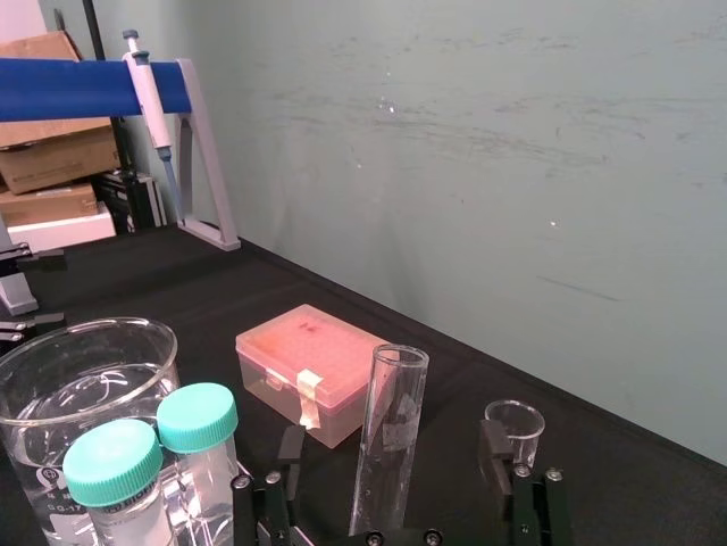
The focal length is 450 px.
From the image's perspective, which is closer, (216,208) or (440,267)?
(216,208)

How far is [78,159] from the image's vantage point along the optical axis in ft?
5.306

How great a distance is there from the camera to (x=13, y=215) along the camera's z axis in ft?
4.932

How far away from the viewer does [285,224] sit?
1156 millimetres

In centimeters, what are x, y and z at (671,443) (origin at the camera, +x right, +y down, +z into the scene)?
(23.6, 12.6, 34.4)

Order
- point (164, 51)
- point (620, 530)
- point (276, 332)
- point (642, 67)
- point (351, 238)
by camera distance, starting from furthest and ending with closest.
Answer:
point (164, 51) > point (351, 238) > point (642, 67) > point (276, 332) > point (620, 530)

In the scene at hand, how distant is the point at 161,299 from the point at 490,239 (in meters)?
0.501

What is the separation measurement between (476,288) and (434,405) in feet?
1.417

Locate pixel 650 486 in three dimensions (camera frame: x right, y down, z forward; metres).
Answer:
(0.198, 0.144, 0.310)

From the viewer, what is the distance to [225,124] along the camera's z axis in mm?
1211

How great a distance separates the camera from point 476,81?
0.667 metres

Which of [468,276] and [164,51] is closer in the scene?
[468,276]

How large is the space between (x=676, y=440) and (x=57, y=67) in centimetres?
93.9

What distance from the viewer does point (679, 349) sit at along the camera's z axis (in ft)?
1.904

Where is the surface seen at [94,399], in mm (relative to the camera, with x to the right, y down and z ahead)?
(-163, 72, 265)

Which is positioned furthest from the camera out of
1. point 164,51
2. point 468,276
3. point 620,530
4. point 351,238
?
point 164,51

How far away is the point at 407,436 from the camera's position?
144mm

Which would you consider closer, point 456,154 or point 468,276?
point 456,154

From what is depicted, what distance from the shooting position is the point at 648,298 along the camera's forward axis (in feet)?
1.932

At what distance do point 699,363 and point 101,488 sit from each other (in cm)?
66.2

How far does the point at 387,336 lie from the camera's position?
0.486 metres

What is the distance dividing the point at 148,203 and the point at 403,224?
1.164 m

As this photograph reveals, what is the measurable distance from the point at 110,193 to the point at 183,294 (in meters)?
1.392
